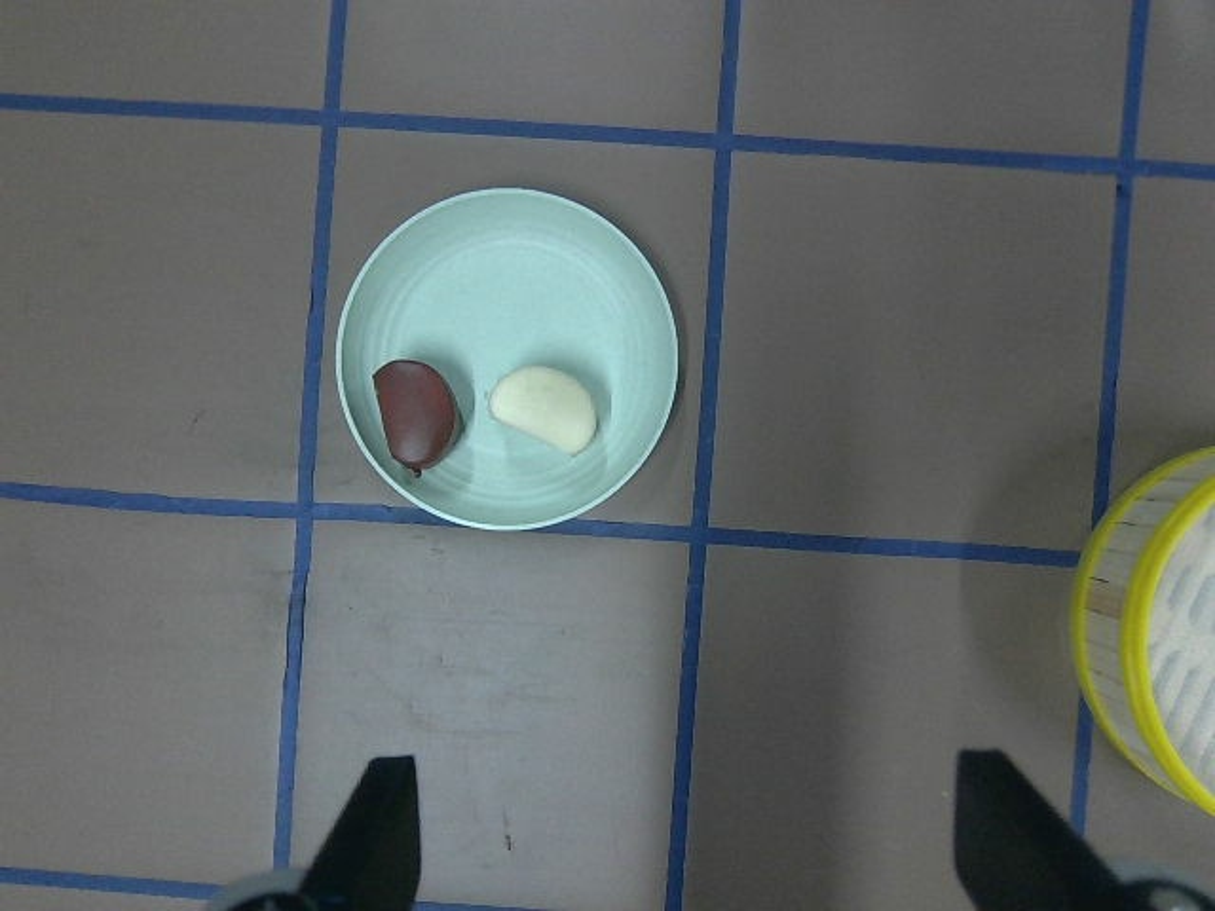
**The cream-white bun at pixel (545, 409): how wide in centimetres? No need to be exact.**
4 cm.

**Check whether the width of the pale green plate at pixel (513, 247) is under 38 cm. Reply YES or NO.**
YES.

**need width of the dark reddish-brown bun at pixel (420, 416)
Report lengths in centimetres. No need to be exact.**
4 cm.

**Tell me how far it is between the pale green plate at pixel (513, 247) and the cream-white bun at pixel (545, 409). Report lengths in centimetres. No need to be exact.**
11 cm.

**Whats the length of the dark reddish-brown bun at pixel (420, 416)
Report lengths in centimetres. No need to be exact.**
6 cm.

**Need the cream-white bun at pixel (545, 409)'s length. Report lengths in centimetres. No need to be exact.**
6 cm.

